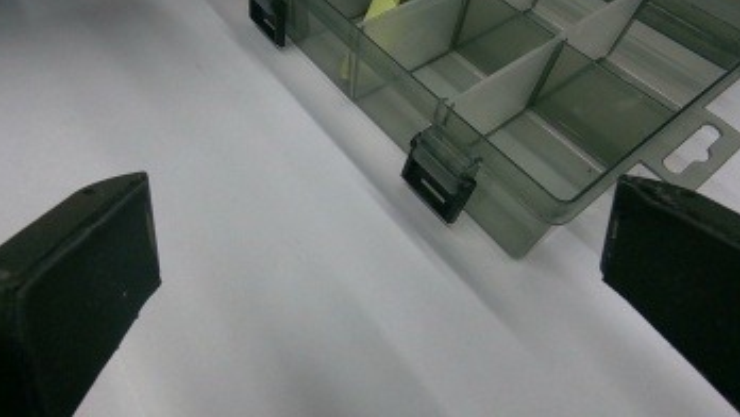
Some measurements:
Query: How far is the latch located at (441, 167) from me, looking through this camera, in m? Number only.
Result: 0.157
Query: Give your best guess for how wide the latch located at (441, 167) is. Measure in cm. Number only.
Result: 2.6
